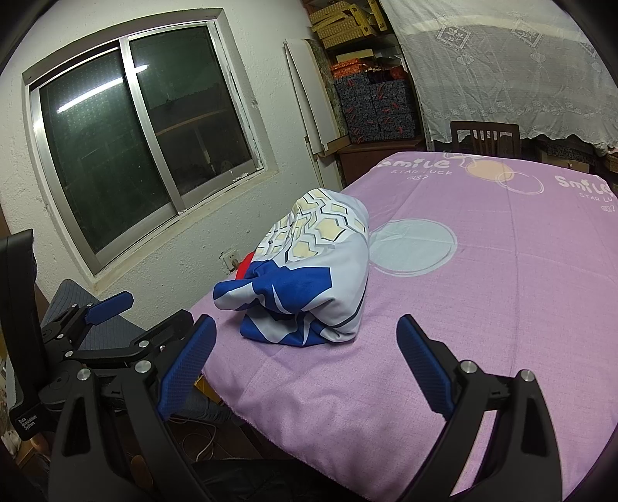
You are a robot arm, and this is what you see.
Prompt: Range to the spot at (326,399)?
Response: Depth: 20.3 centimetres.

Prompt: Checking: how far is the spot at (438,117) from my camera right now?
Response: It's about 97.5 centimetres away.

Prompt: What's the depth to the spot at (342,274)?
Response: 25.2 centimetres from the camera.

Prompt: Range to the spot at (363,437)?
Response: About 16.0 centimetres from the camera.

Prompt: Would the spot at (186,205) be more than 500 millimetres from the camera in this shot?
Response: Yes.

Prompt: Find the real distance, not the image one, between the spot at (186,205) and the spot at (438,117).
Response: Just about 142.2 centimetres.

